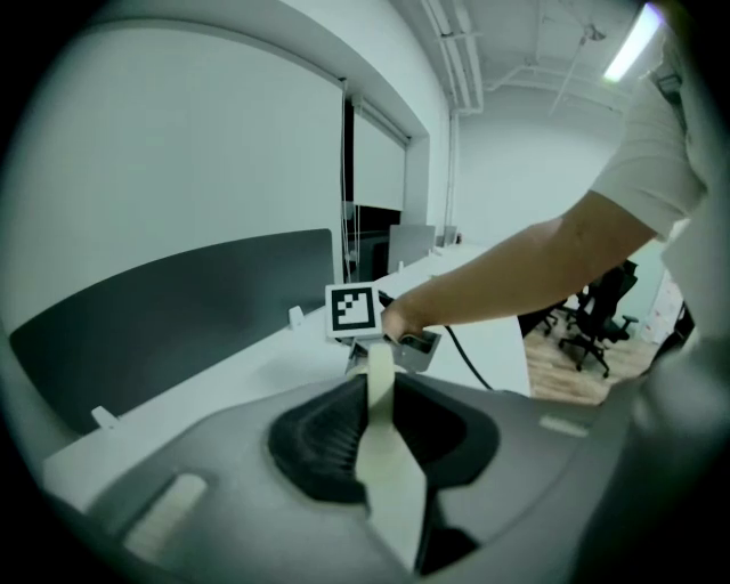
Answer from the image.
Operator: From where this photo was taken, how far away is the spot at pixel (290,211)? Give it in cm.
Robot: roughly 57.4 cm
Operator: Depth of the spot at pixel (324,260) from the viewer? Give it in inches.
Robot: roughly 19.4 in
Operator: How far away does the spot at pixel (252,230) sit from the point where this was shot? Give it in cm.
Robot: roughly 48.0 cm
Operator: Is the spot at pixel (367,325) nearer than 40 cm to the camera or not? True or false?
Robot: true
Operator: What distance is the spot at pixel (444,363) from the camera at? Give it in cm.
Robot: roughly 35.0 cm
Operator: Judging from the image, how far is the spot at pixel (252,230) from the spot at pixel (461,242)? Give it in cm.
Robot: roughly 259.8 cm
